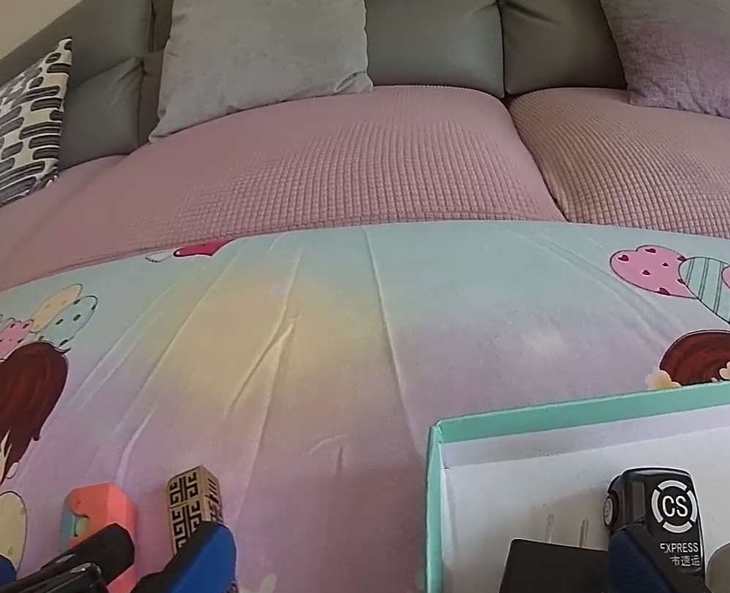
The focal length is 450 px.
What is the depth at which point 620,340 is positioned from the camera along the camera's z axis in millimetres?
202

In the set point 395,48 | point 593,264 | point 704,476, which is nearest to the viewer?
point 704,476

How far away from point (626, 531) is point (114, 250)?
48.8cm

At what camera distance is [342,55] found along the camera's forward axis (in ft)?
2.25

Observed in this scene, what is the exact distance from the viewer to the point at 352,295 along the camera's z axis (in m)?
0.26

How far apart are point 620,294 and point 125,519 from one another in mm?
280

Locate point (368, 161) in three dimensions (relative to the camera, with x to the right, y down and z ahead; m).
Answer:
(0.001, -0.140, 0.449)

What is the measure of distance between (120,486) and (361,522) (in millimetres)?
125

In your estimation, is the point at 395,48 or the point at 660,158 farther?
the point at 395,48

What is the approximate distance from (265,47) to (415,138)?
1.270ft

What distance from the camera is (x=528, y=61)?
740 millimetres

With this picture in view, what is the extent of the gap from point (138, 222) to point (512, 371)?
430 mm

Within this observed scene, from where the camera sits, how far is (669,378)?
0.582ft

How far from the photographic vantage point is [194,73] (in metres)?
0.69

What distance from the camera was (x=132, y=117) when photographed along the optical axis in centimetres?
91.3

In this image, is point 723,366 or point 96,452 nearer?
point 723,366

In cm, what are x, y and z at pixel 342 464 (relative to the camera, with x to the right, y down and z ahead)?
(-1.0, 6.9, 17.8)

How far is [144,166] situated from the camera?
61.2 cm

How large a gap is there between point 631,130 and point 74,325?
61.9cm

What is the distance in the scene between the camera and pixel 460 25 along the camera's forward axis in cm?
74.4

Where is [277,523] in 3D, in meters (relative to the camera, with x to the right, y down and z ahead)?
(-0.037, 0.089, 0.161)

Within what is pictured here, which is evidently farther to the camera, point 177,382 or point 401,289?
point 401,289

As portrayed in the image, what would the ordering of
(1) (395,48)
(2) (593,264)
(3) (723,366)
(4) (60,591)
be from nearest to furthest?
1. (4) (60,591)
2. (3) (723,366)
3. (2) (593,264)
4. (1) (395,48)
